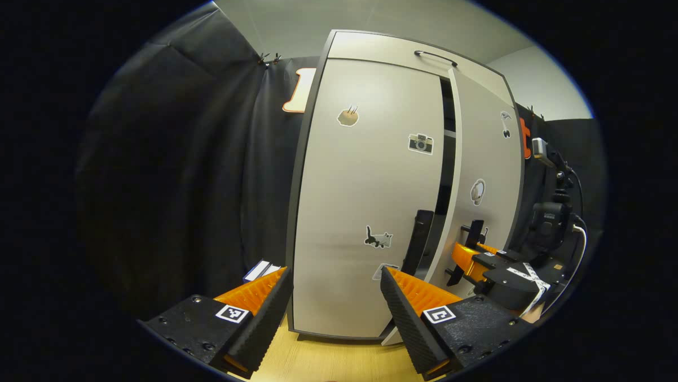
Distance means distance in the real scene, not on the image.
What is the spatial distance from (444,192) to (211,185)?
2.553 ft

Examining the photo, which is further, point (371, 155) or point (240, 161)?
point (240, 161)

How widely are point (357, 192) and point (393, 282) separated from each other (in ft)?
0.685

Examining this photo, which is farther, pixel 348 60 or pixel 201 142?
pixel 201 142

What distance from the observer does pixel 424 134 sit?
0.293 metres

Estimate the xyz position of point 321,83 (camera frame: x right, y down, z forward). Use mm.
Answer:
(-35, -243, 300)

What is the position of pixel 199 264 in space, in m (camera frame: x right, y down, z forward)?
(-0.582, 0.350, 0.527)

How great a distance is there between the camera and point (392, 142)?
29.9cm

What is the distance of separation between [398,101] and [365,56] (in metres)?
0.150

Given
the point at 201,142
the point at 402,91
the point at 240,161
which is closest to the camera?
the point at 402,91

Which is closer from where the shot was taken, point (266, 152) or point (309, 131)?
point (309, 131)

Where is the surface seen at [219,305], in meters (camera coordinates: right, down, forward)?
(-0.063, 0.069, 0.060)

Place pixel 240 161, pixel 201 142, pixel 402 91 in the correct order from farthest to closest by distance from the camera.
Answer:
pixel 240 161 → pixel 201 142 → pixel 402 91

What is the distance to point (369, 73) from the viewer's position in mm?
291

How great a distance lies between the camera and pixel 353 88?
0.296 meters

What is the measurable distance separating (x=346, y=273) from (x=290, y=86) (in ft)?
3.157

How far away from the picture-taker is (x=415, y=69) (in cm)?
28.5

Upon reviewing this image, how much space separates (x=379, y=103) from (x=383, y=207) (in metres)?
0.217

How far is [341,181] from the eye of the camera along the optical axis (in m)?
0.309

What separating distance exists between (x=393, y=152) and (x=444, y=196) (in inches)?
5.34

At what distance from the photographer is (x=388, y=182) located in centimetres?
30.4

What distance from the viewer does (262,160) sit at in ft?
2.557

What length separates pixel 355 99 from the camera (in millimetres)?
298
